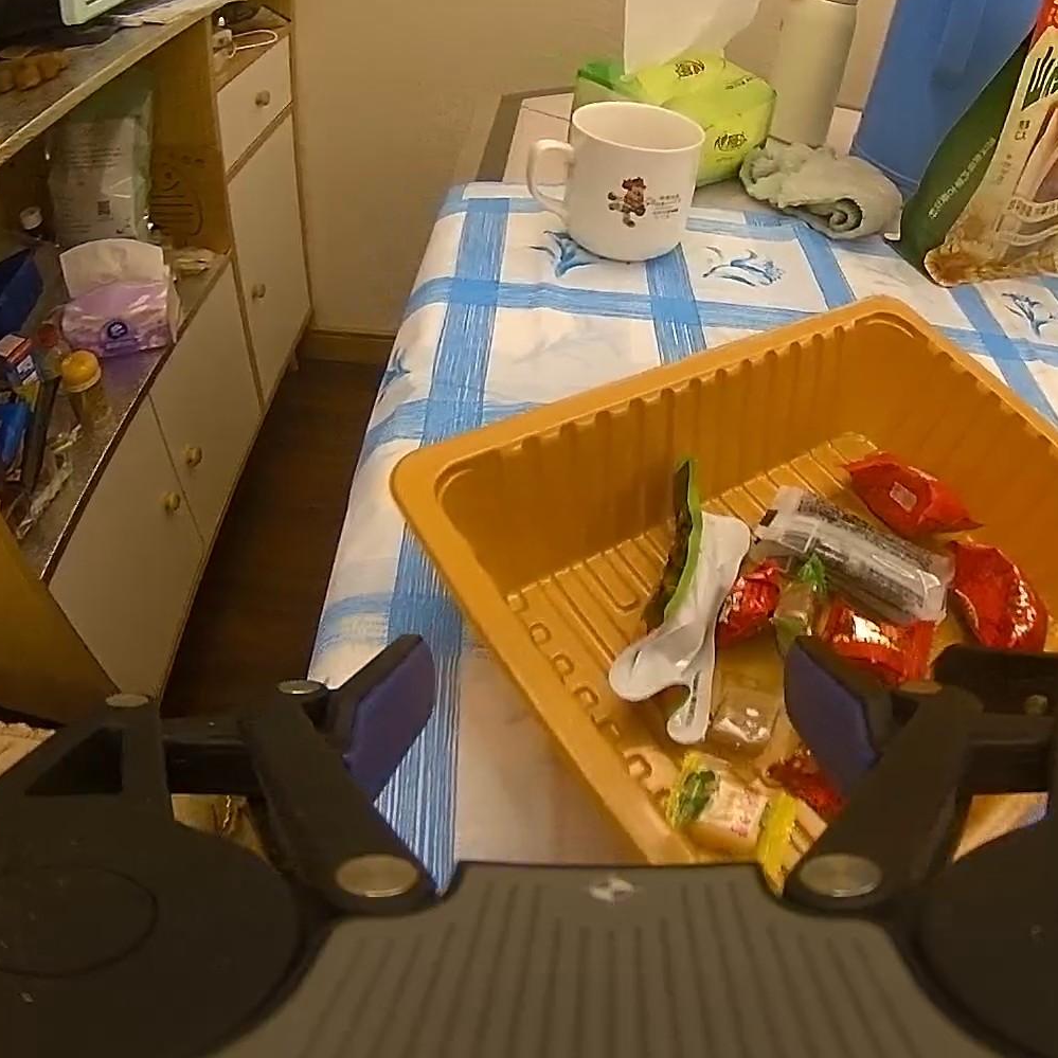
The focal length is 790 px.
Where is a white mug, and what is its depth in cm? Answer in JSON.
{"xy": [632, 157], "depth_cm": 43.5}
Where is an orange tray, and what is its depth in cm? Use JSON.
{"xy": [538, 516], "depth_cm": 29.9}
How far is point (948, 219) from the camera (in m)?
0.510
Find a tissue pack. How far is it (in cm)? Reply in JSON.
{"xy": [733, 105], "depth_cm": 56.3}
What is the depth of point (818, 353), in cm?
35.8
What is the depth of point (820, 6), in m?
0.605
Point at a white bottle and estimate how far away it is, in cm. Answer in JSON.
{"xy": [816, 37], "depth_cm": 62.5}
